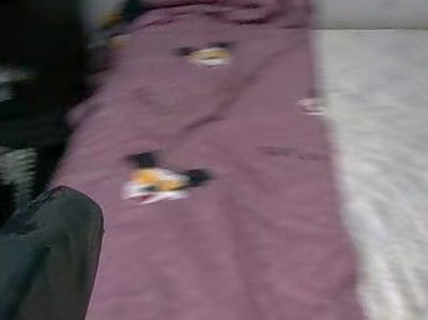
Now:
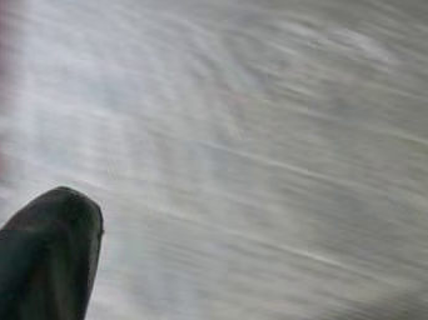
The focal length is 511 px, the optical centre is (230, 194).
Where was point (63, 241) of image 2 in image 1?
on the gripper
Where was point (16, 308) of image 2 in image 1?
on the gripper
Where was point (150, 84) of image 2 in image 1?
out of view
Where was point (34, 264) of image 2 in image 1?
on the gripper
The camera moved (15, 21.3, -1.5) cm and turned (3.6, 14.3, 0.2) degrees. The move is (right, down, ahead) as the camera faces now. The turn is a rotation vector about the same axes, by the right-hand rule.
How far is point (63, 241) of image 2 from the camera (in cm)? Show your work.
Match in image 1: it moves with the camera, so can't triangulate
Estimated depth ≈ 8.0 cm
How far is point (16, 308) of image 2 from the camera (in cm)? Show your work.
Match in image 1: it moves with the camera, so can't triangulate
Estimated depth ≈ 6.4 cm
